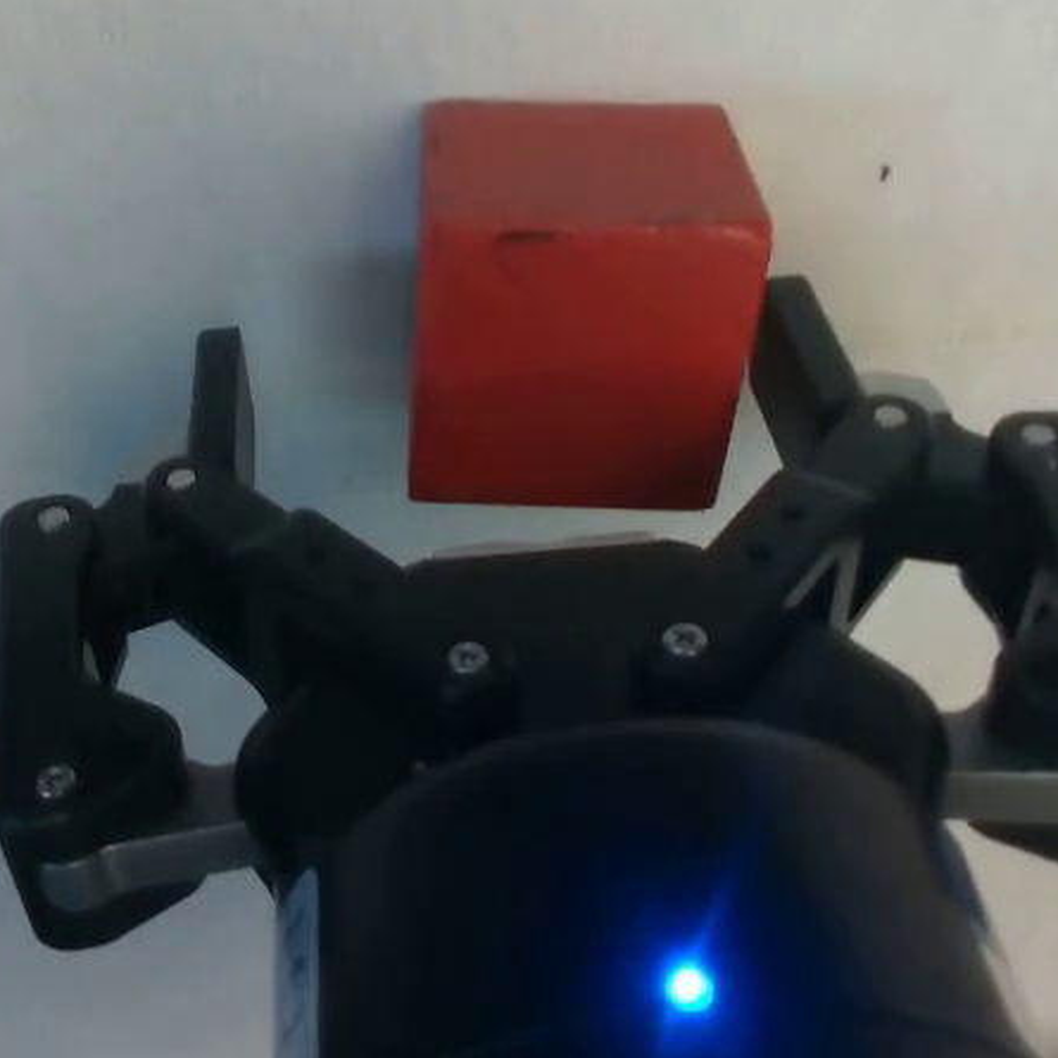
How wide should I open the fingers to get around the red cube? Approx. 47 mm
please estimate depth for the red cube Approx. 199 mm
